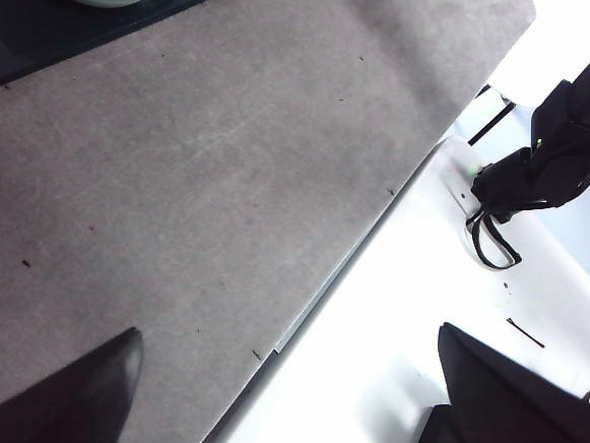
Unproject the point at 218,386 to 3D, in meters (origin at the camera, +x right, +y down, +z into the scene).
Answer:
(-0.051, 0.110, 0.306)

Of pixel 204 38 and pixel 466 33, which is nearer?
pixel 204 38

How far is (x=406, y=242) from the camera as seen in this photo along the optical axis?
0.445 metres

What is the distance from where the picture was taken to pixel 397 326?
0.403 meters

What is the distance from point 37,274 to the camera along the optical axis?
27.5cm

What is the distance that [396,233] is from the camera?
444 mm

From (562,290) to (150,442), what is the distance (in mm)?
488

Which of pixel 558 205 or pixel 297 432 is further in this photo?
pixel 558 205

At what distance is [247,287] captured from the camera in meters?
0.342

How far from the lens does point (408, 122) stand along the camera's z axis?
515 mm

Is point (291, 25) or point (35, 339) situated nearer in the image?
point (35, 339)

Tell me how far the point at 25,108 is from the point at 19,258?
104mm

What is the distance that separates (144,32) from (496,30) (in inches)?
21.82

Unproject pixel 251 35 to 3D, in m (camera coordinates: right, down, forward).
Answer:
(-0.041, -0.176, 0.439)

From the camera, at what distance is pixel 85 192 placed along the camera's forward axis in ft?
1.009

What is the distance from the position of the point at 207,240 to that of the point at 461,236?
282mm

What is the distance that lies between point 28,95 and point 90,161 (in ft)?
0.193

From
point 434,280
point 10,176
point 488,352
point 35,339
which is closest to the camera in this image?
point 488,352

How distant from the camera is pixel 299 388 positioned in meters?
0.334

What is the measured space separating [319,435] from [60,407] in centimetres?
27.8

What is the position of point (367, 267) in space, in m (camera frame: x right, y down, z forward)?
(0.064, 0.041, 0.410)

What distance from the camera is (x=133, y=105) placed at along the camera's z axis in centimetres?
34.9

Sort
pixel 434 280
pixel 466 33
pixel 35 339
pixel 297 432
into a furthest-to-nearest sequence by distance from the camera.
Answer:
pixel 466 33, pixel 434 280, pixel 297 432, pixel 35 339
